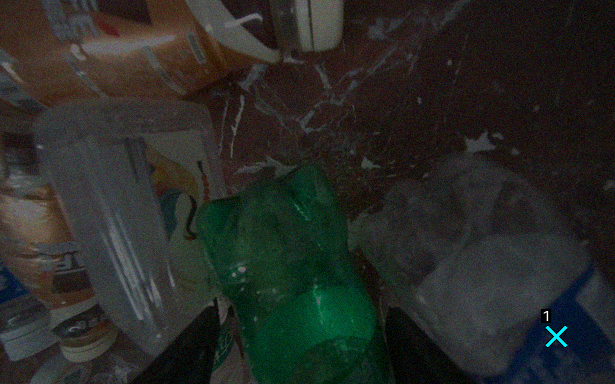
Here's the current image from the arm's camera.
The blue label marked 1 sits 8.4 centimeters from the gripper's fingertips.
